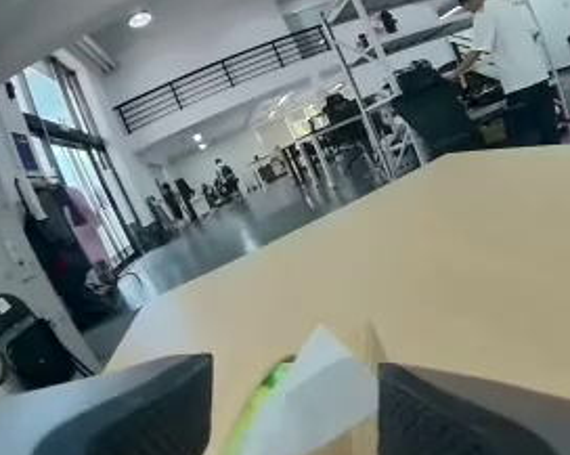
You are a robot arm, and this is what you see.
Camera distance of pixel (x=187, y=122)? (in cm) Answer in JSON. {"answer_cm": 411.9}
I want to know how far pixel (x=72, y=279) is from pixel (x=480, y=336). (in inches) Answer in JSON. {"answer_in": 122.2}
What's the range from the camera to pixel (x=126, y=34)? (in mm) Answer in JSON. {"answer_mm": 3696}
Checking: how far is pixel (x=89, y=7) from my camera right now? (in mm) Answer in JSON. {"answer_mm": 1858}
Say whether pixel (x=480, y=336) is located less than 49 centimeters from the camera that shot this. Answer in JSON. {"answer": true}
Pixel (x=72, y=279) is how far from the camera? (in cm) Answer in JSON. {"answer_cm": 253.0}
